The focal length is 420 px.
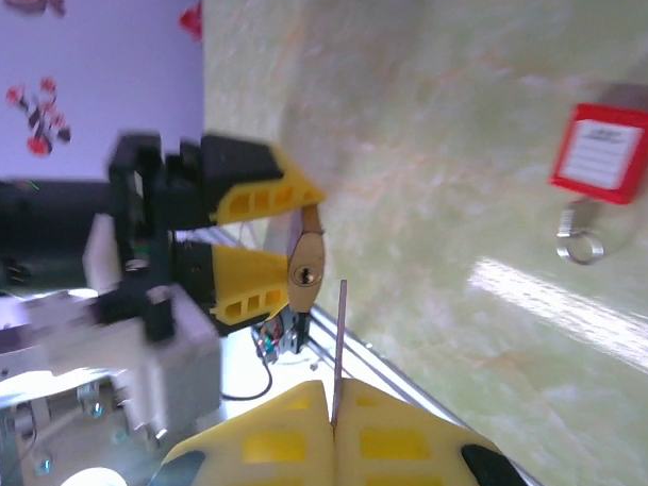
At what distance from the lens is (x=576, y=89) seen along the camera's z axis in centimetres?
23.0

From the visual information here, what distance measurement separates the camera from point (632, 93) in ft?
0.69

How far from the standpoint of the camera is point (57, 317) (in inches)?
4.74

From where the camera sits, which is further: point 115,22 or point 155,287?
point 115,22

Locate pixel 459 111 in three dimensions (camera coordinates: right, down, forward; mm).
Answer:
(96, -94, 292)

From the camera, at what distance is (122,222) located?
16.8 cm

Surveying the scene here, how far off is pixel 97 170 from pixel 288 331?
1.466 ft

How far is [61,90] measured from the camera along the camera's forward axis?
0.63m

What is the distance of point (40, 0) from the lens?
22.72 inches

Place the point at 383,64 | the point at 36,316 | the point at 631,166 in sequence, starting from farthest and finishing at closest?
1. the point at 383,64
2. the point at 631,166
3. the point at 36,316

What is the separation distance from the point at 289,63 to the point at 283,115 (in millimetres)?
57

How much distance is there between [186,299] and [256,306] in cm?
7.5

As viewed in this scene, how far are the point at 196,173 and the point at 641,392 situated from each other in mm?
263

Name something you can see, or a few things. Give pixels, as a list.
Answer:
- key ring [578,238]

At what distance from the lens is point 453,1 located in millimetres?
282

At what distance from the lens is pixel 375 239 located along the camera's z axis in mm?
386

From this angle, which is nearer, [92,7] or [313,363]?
[313,363]

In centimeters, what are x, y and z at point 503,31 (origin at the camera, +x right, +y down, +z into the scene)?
(11.3, -13.3, 25.7)
